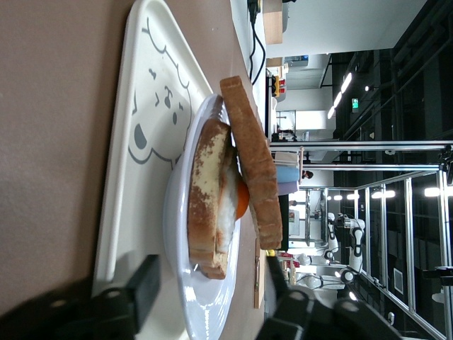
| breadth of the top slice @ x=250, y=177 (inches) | 0.8 |
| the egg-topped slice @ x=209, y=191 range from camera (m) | 0.175 |
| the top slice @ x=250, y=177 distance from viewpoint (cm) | 17.7 |
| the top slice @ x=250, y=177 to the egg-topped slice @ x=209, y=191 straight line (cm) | 2.8 |
